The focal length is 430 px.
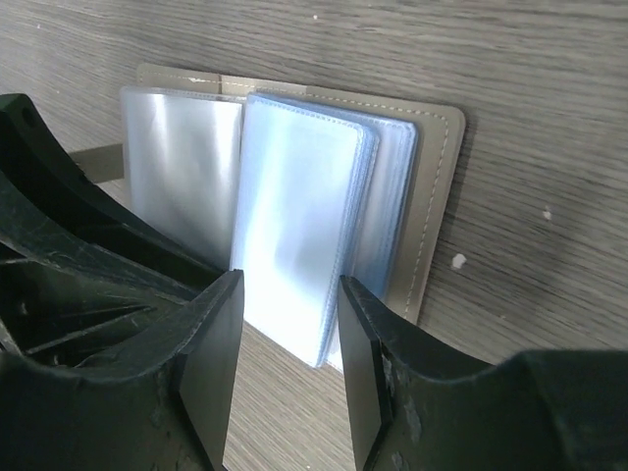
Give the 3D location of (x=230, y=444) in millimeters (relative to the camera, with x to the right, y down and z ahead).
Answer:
(-50, 124, 248)

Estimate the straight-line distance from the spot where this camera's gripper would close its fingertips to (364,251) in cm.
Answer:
3.0

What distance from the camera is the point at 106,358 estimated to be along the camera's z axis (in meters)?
0.075

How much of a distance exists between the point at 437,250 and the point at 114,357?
10.1cm

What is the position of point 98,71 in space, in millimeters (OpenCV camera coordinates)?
(-128, -98, 245)

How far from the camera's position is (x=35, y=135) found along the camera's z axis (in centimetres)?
15.7

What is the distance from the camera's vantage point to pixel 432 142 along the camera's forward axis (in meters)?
0.132

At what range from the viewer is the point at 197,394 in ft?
0.271

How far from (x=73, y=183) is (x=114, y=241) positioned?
0.028m

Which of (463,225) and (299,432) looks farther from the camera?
(299,432)

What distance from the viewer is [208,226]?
18.5cm

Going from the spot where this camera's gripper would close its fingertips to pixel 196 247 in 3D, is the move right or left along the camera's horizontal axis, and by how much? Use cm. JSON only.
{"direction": "left", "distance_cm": 4.4}

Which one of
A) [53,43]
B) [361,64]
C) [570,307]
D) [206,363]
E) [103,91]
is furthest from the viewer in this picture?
[53,43]

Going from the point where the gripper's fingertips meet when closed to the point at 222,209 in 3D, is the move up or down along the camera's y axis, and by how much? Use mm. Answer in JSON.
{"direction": "up", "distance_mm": 28}

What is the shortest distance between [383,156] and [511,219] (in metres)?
0.042

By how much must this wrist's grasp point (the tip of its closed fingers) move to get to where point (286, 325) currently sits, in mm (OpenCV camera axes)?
(-1, 19, 21)

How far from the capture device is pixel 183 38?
19.2cm

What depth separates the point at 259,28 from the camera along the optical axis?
16.4 cm

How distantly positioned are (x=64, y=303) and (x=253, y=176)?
0.087m

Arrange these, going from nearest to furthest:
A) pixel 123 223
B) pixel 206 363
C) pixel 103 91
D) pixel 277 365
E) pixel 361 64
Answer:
pixel 206 363, pixel 361 64, pixel 123 223, pixel 277 365, pixel 103 91

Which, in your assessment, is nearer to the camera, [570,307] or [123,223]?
[570,307]

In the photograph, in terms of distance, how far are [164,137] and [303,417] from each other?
0.471 feet

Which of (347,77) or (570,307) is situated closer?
(570,307)

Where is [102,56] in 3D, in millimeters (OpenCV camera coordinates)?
(-122, -104, 239)

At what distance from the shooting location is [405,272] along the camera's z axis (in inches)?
5.78

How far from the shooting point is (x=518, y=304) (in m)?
0.127

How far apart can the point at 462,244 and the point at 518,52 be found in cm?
5.5
